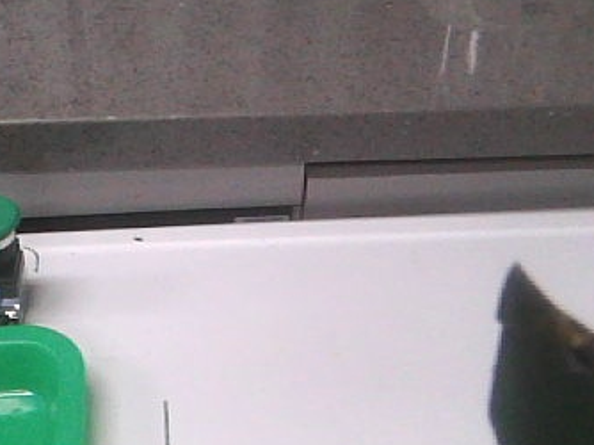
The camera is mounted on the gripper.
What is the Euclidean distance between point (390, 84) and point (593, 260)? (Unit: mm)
I'd say 177 millimeters.
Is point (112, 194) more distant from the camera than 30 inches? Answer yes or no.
no
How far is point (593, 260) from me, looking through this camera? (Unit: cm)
Roughly 62.0 centimeters.
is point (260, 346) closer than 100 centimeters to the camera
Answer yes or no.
yes
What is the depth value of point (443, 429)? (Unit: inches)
19.7 inches from the camera.
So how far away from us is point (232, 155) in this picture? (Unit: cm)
57.6 centimeters from the camera.
